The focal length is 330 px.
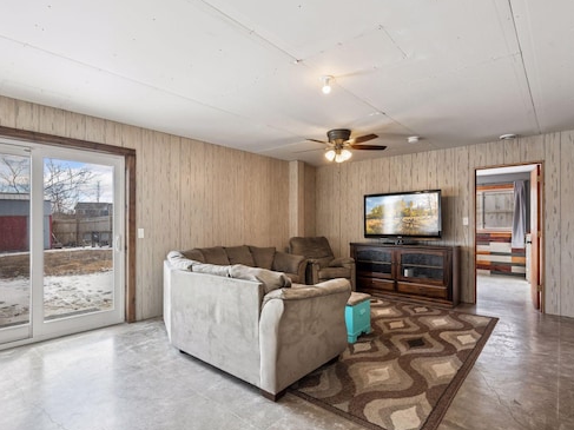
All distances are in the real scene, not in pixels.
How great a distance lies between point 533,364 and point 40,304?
16.0ft

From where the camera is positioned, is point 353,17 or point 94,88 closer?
point 353,17

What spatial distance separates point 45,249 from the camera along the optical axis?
133 inches

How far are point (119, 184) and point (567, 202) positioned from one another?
19.7 feet

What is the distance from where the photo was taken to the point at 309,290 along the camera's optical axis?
2547 millimetres

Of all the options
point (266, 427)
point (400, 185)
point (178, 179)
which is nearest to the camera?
point (266, 427)

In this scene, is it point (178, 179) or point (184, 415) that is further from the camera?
point (178, 179)

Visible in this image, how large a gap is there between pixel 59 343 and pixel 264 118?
338 cm

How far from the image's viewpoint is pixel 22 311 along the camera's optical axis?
3.22 m

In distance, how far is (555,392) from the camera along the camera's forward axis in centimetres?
259

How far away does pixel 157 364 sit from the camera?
2.84 metres

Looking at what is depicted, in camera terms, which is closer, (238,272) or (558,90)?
(238,272)

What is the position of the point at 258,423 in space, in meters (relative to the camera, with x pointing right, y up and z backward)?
(-0.19, -1.33, -2.05)

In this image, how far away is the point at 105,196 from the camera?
13.0ft

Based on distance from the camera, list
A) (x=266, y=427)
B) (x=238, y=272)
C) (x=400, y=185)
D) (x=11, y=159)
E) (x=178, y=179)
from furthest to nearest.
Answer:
(x=400, y=185) → (x=178, y=179) → (x=11, y=159) → (x=238, y=272) → (x=266, y=427)

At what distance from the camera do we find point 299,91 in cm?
320

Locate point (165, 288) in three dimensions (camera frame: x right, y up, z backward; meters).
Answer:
(-1.43, -0.86, -3.72)

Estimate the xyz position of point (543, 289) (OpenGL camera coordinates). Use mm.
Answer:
(3603, -1061, -4966)

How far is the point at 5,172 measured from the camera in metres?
3.17

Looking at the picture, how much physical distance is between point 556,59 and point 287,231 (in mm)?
4705

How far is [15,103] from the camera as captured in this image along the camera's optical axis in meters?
3.15

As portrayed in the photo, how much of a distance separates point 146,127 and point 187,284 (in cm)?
240

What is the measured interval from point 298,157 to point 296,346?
14.2 feet
